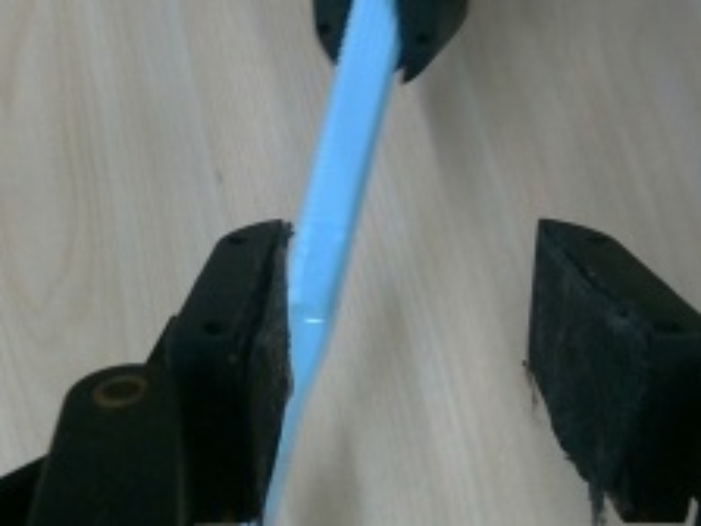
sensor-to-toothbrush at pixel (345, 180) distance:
14 cm.
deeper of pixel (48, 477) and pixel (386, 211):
Pixel (386, 211).
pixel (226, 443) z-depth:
7 cm.
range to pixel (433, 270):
18 cm.
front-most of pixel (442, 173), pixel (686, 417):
Pixel (686, 417).
